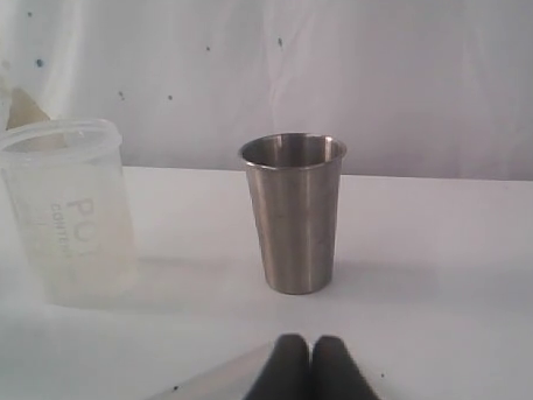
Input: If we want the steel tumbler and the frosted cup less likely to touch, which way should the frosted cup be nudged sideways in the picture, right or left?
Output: Left.
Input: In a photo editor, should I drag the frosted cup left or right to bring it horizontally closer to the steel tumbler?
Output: Right.
